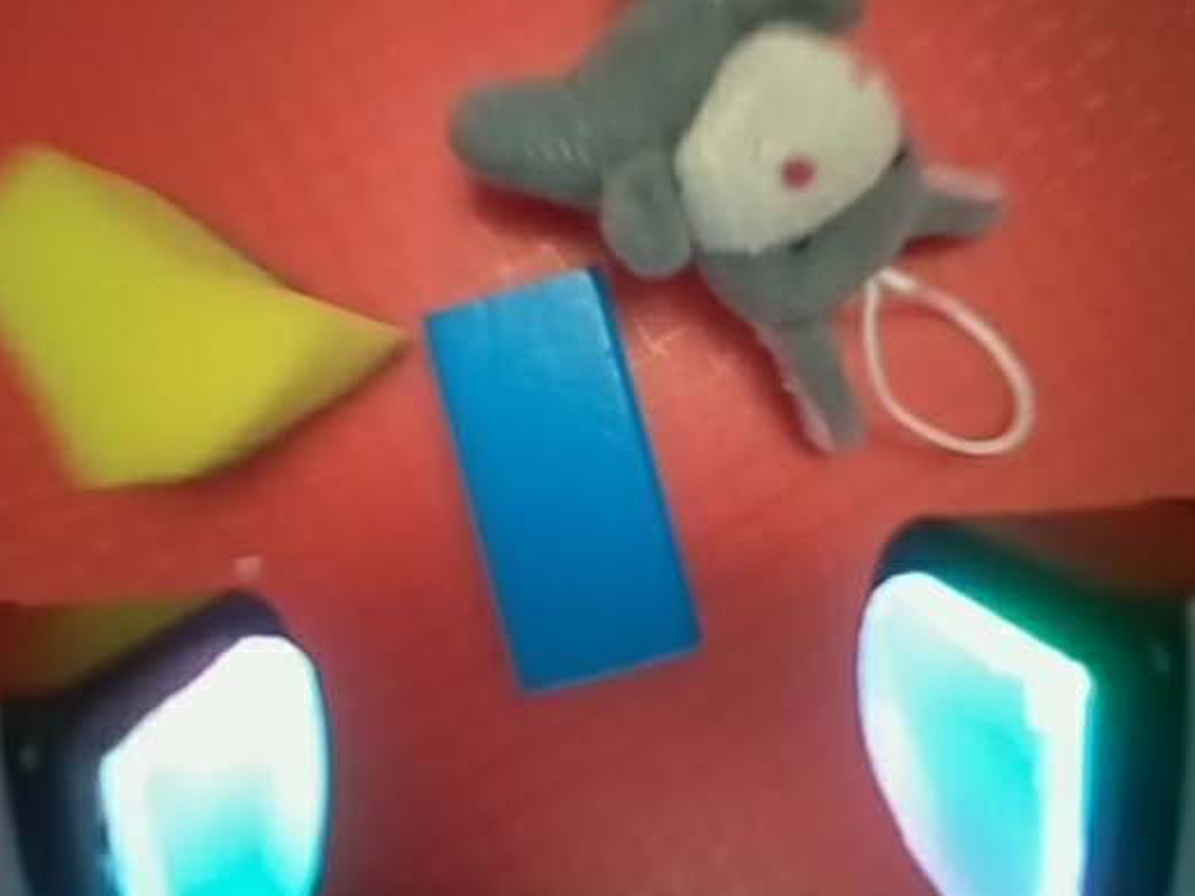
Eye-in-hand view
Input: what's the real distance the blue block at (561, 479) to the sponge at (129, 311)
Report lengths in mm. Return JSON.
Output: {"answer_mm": 65}
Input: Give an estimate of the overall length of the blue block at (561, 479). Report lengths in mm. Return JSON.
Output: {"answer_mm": 60}
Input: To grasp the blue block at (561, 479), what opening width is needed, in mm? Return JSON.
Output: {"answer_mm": 28}
